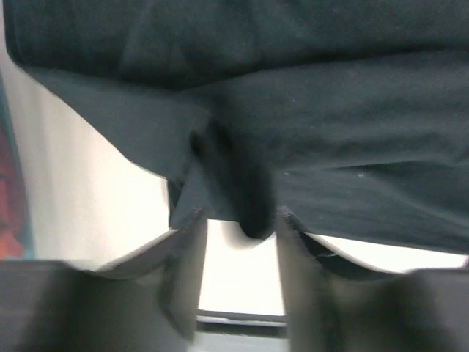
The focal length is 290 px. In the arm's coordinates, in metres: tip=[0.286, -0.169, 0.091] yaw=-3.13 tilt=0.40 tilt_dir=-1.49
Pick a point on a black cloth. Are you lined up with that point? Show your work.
Black cloth: at (347, 91)
Where the gripper would land: (243, 159)
Error right in the image ~ 0.070 m
Error up in the image ~ 0.048 m
Image right, in the arm's axes = (cos(yaw), sin(yaw)) = (cos(-3.13), sin(-3.13)) = (-1.000, -0.012)
Image up, in the arm's axes = (-sin(yaw), cos(yaw)) = (0.012, -1.000)
Move = error right * image right + error up * image up = 0.070 * (-1.000, -0.012) + 0.048 * (0.012, -1.000) = (-0.069, -0.049) m
New position = tip + move = (0.286, -0.169) + (-0.069, -0.049) = (0.217, -0.218) m
Length of the move = sqrt((-0.069)**2 + (-0.049)**2) = 0.085 m
Lined up (within 0.02 m)? 0.085 >= 0.02, so no
